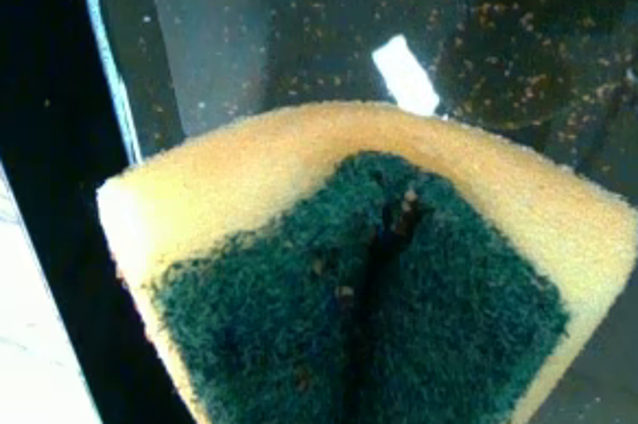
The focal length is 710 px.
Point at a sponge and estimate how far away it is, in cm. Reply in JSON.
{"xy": [376, 265], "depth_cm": 7.2}
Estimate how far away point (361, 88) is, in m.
0.171
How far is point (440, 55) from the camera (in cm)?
16.1
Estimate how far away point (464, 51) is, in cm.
15.9
